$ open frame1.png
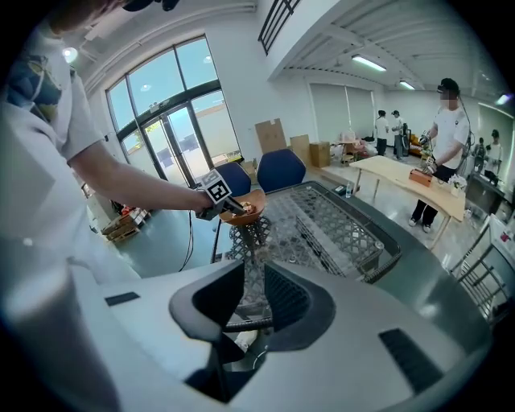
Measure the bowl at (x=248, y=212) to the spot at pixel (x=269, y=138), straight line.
approximately 3.01 meters
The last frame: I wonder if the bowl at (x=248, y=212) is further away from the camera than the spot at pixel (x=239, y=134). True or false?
false
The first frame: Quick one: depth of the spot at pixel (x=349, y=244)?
approximately 0.34 meters
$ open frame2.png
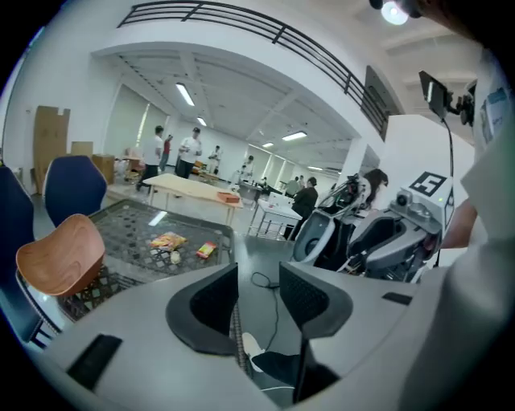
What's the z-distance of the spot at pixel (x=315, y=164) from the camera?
approximately 5.05 meters
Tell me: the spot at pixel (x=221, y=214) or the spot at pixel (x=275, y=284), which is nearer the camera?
the spot at pixel (x=275, y=284)
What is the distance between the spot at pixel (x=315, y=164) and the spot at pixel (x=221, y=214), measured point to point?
approximately 4.55 meters
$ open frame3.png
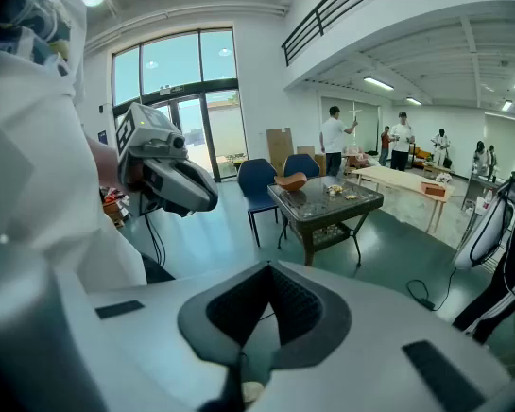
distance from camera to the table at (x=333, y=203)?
approximately 0.74 meters
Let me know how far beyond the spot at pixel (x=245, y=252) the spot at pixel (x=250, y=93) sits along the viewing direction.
approximately 1.60 meters
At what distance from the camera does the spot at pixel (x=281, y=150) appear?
approximately 3.63 meters
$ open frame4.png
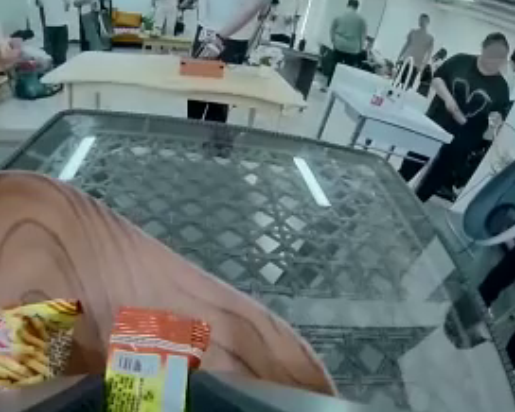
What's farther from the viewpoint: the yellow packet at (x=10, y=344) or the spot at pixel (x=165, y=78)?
the spot at pixel (x=165, y=78)
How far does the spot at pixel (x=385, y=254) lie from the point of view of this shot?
approximately 0.37 meters
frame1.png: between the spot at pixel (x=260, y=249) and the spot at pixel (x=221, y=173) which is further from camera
the spot at pixel (x=221, y=173)
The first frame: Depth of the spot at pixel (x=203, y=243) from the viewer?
approximately 1.60 meters
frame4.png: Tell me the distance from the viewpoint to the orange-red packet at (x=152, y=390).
approximately 0.09 meters
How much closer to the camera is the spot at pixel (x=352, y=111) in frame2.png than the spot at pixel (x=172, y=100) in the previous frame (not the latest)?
1.44 meters
